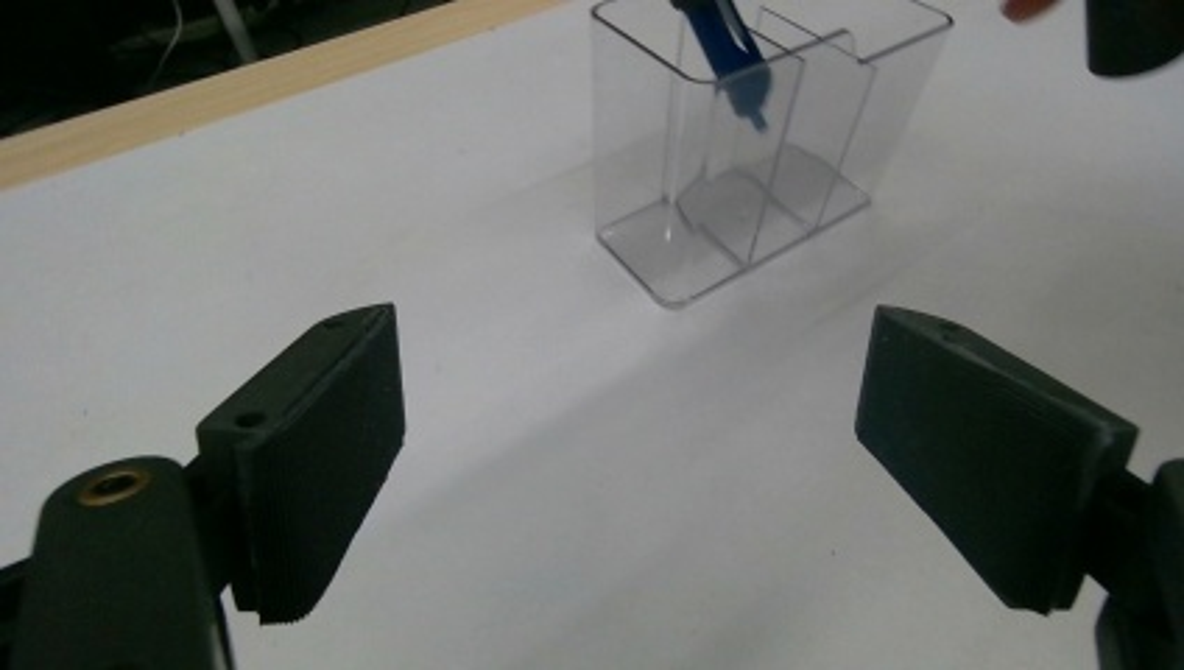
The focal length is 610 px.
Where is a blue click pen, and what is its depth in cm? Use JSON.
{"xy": [721, 32], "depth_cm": 18.7}
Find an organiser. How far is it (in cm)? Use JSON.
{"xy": [724, 185], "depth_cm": 21.5}
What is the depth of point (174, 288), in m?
0.27
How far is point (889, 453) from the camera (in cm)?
9.7
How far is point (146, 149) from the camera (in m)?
0.33
